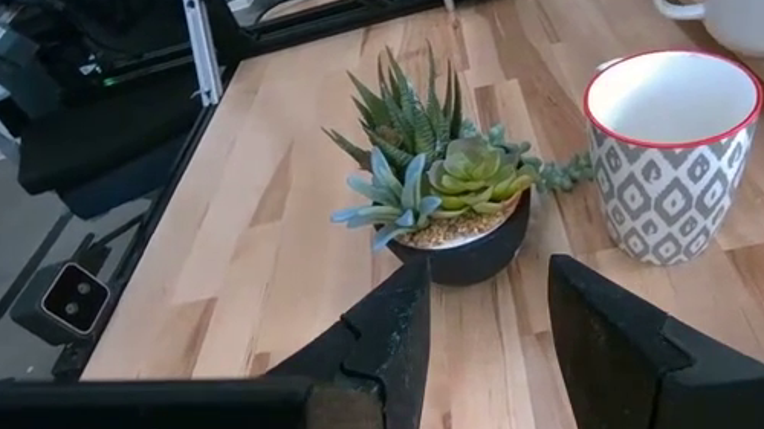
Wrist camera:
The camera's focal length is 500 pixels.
Find the distance between the grey-patterned white mug @ <673, 101> and the plant @ <479, 177>. -> About 12.1 cm
Can the hand, opened 10 cm, get around the grey-patterned white mug @ <673, 101>? -> Yes
Is the width of the plant @ <479, 177> above 8 cm? -> No
What's the distance to the plant @ <479, 177> from the camera position? -> About 28.5 cm
What's the span of the grey-patterned white mug @ <673, 101> along its longest direction? -> About 12.2 cm
